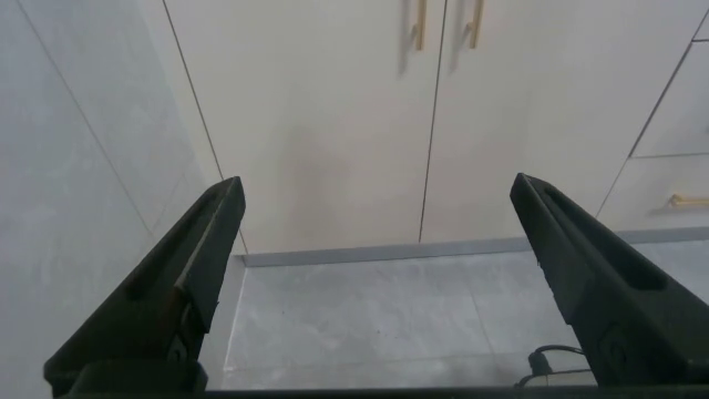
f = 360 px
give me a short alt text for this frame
Black gripper fingers facing pale cabinets
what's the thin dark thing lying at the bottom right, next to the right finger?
It looks like a black cable on the floor.
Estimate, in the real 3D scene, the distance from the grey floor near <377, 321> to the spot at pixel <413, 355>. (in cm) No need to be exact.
11 centimeters
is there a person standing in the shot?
No, nobody visible.
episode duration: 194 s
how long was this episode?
194 s
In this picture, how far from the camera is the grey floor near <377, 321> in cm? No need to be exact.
83 centimeters
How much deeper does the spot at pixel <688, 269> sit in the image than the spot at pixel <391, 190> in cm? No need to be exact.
18 centimeters
